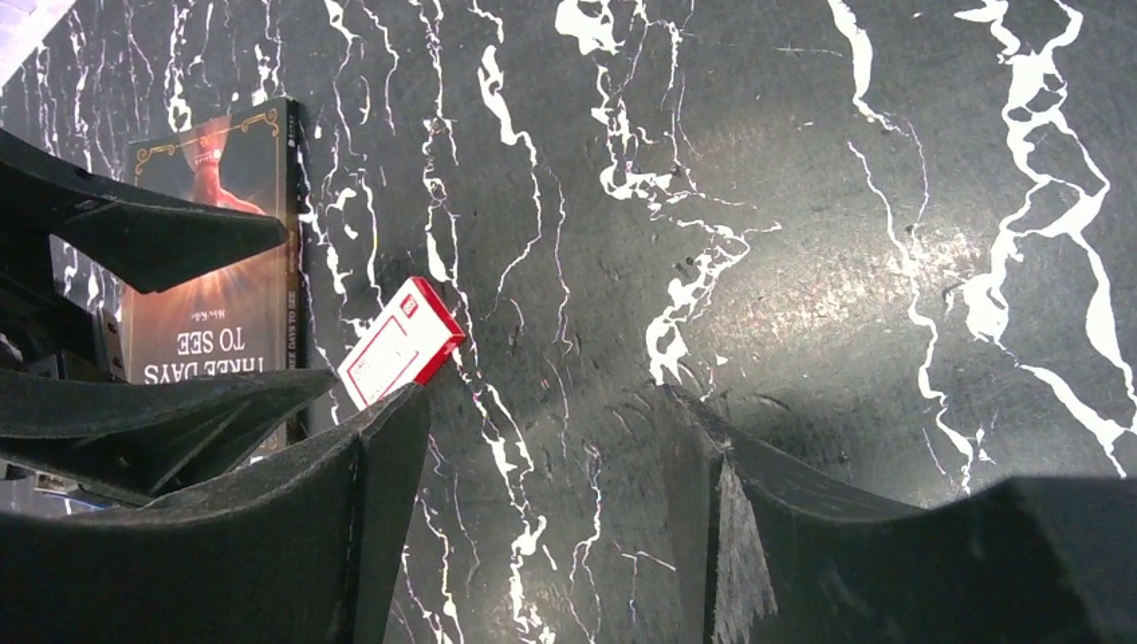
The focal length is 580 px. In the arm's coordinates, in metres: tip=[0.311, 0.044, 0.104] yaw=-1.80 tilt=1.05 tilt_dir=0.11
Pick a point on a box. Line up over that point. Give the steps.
Box: at (401, 342)
Going straight down, the gripper lands at: (663, 390)
Offset right in the picture ≈ -0.127 m
Offset up in the picture ≈ 0.023 m
Picture right, in the arm's axes = (cos(yaw), sin(yaw)) = (cos(-1.80), sin(-1.80)) = (-0.227, -0.974)
Picture up, in the arm's axes = (-sin(yaw), cos(yaw)) = (0.974, -0.227)
Move = offset right × picture right + offset up × picture up = -0.127 × (-0.227, -0.974) + 0.023 × (0.974, -0.227) = (0.051, 0.118) m
New position = tip + move = (0.311, 0.044) + (0.051, 0.118) = (0.362, 0.162) m
Distance to move = √(0.051² + 0.118²) = 0.129 m
Already lined up (within 0.02 m)? 0.129 ≥ 0.02, so no
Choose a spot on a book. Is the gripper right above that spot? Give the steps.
Book: at (215, 319)
Going straight down, the gripper lands at: (663, 390)
Offset right in the picture ≈ -0.281 m
Offset up in the picture ≈ 0.041 m
Picture right, in the arm's axes = (cos(yaw), sin(yaw)) = (cos(-1.80), sin(-1.80)) = (-0.227, -0.974)
Picture up, in the arm's axes = (-sin(yaw), cos(yaw)) = (0.974, -0.227)
Move = offset right × picture right + offset up × picture up = -0.281 × (-0.227, -0.974) + 0.041 × (0.974, -0.227) = (0.104, 0.264) m
New position = tip + move = (0.311, 0.044) + (0.104, 0.264) = (0.415, 0.308) m
Distance to move = √(0.104² + 0.264²) = 0.284 m
Lined up (within 0.02 m)? 0.284 ≥ 0.02, so no
